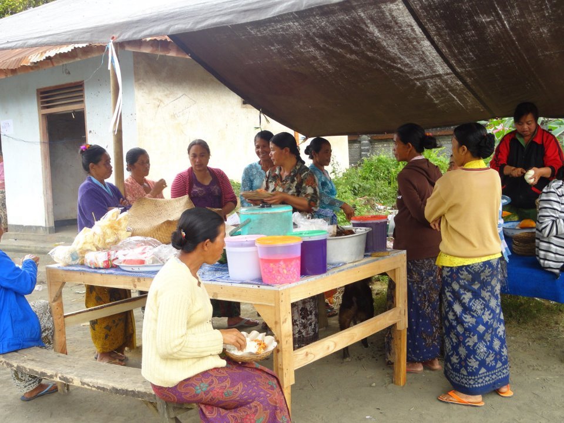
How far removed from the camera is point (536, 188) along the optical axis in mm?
4508

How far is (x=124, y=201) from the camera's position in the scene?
421cm

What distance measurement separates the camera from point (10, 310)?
3.10 metres

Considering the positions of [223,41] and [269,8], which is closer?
[269,8]

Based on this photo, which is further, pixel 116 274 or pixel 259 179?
pixel 259 179

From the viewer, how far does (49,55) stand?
784 centimetres

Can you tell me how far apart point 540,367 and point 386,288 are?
93.2 inches

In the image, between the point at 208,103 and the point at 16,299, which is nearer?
the point at 16,299

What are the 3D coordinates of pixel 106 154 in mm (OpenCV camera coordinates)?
(-1374, -443, 3945)

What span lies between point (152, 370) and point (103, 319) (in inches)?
73.5

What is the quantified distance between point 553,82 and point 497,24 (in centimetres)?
125

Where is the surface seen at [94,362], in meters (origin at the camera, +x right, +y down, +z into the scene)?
(-1.11, 0.89, 2.99)

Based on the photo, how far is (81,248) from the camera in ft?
10.8

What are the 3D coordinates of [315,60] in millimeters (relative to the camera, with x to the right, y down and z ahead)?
(263, -1199, 4004)

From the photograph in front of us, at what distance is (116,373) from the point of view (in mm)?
2758

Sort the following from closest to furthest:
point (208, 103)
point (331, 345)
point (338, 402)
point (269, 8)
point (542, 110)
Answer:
1. point (269, 8)
2. point (331, 345)
3. point (338, 402)
4. point (542, 110)
5. point (208, 103)

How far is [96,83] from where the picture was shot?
873cm

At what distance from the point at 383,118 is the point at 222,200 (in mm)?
1960

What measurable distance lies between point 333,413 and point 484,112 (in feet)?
11.1

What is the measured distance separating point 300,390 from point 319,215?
1.40 m

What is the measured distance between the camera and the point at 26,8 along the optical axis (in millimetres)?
13477

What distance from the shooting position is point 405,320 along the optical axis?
11.1 feet

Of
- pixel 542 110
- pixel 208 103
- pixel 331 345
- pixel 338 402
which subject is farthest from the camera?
pixel 208 103
